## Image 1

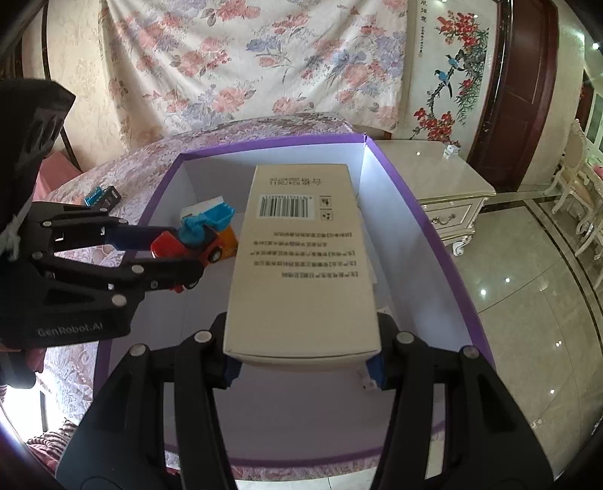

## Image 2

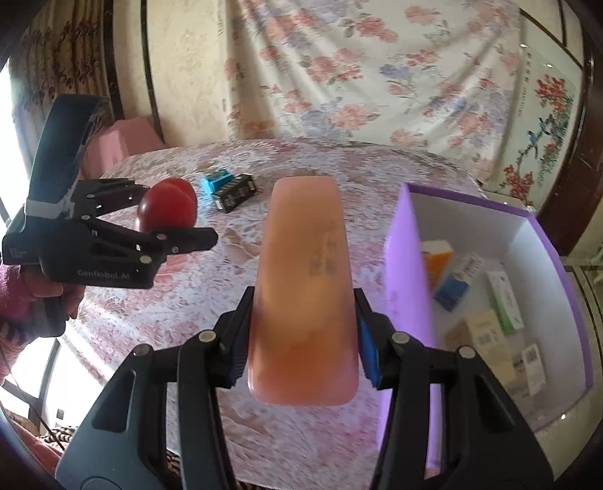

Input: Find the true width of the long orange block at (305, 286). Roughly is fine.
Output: approx. 5 centimeters
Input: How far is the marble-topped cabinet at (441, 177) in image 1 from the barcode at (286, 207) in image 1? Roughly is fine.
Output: approx. 93 centimeters
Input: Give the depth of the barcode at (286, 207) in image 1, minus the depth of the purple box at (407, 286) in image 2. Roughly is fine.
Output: -10 centimeters
